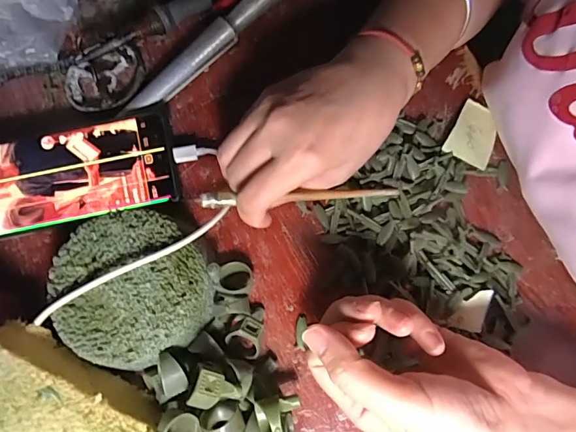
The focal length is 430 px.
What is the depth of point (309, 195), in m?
0.290
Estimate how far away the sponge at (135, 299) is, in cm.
28.9
